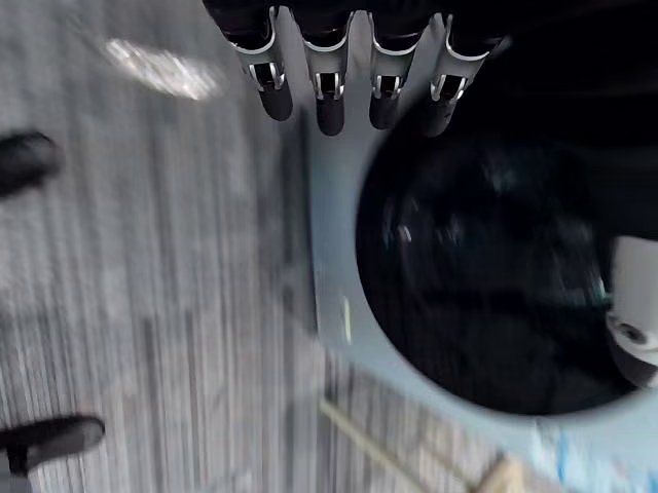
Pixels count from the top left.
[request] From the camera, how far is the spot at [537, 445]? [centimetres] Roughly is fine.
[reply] 38 cm
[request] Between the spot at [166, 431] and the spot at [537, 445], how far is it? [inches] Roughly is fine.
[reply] 25 in
